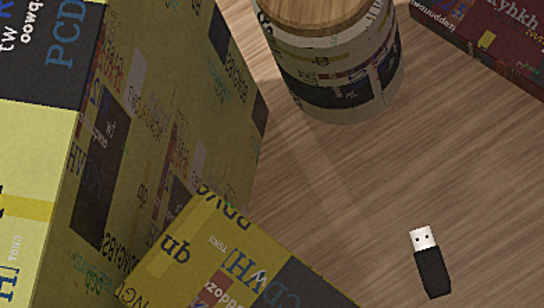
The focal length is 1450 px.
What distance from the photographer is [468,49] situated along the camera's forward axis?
31.63 inches

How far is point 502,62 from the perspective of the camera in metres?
0.786

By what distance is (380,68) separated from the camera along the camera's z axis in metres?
0.750

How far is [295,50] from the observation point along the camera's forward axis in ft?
2.300

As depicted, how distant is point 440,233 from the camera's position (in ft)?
2.579

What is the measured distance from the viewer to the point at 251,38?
2.741ft

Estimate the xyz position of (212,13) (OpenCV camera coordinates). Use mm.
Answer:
(-27, -64, 666)

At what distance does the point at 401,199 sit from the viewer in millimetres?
795

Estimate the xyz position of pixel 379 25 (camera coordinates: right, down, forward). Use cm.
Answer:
(5.2, -6.2, 70.4)

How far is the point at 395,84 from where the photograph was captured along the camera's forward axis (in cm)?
79.3

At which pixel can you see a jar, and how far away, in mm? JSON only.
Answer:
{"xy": [327, 14], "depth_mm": 674}
